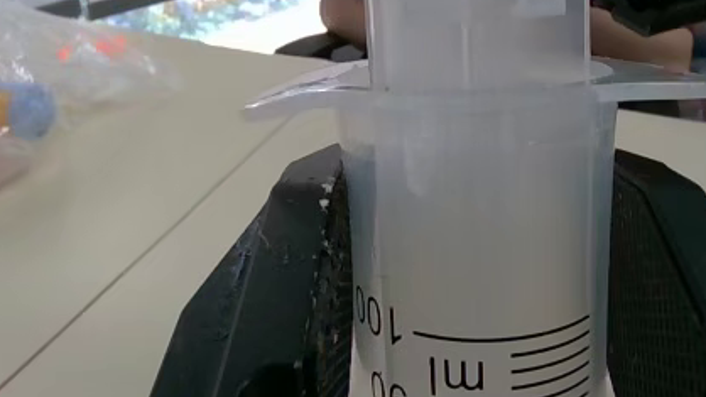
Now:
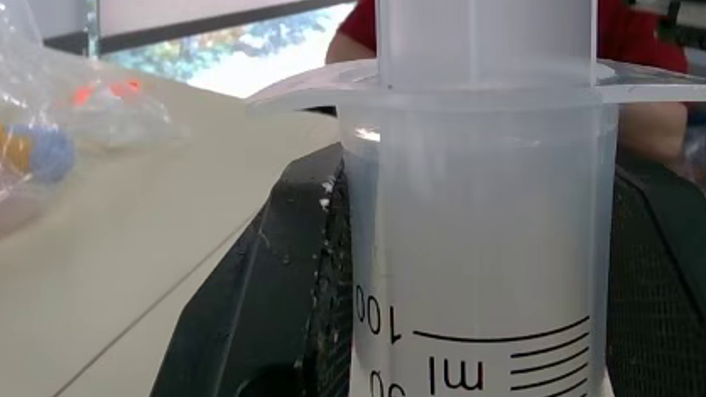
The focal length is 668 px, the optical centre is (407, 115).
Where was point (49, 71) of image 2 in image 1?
[27, 29]
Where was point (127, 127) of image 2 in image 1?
[111, 81]
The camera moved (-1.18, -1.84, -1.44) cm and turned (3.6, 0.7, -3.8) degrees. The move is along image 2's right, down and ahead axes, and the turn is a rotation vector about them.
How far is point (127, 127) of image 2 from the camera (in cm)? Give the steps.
Same point in image 1: (111, 81)
Lens distortion: small
Without the rotation = (111, 81) rotated by (-3.6, -0.7, 3.8) degrees = (103, 103)
Disparity in x = 103 - 127 = -24 px
Pixels from centre = 103 - 407 = -304 px
Depth = (focal length * move right - pixels from centre * move ahead) / disparity = (668 * (-1.18) - (-304) * (-1.44)) / (-24) = (-788.24 - 437.76) / (-24) = -1226 / (-24) = 51.1 cm
